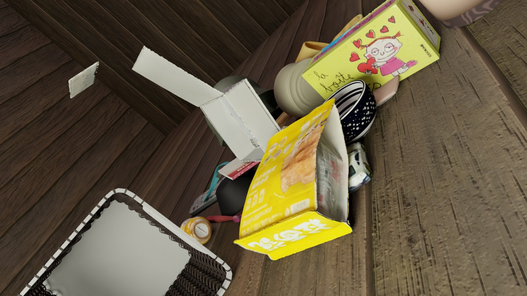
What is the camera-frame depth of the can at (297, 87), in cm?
84.8
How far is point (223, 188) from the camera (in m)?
0.985
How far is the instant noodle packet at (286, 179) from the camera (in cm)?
57.3
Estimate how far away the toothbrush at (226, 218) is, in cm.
84.0
